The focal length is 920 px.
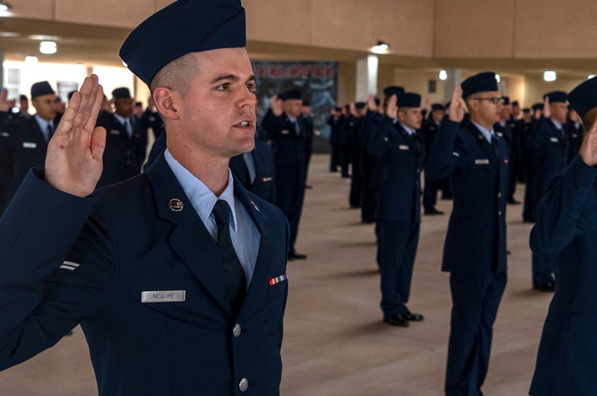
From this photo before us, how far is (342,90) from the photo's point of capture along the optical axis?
2859 centimetres

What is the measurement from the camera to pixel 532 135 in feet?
41.6

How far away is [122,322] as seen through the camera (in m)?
1.59

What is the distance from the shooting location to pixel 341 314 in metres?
7.51

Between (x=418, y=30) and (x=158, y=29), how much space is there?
21148 millimetres

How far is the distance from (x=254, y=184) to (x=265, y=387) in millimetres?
4490

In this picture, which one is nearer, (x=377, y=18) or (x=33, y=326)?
(x=33, y=326)

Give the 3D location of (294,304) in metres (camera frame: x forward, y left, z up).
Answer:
(7.85, 0.04, -0.91)

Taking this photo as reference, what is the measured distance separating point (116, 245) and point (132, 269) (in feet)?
0.16

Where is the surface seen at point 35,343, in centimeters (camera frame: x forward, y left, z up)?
(150, 43, -23)

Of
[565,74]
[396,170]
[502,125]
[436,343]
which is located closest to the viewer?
[436,343]

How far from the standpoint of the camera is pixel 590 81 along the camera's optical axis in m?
3.57

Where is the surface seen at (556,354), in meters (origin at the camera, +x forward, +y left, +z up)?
(3.25, -0.92, -0.56)

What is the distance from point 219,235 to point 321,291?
6853 millimetres

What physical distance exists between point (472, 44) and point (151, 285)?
21452 mm

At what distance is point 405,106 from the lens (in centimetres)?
830

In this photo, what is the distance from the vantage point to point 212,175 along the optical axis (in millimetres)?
1747

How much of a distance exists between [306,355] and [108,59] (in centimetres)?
2383

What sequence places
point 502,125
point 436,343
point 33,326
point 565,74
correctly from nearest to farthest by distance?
1. point 33,326
2. point 436,343
3. point 502,125
4. point 565,74

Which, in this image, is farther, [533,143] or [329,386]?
[533,143]

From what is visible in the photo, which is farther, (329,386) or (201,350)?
(329,386)

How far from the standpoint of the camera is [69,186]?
4.65ft

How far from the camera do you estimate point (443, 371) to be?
5.86m
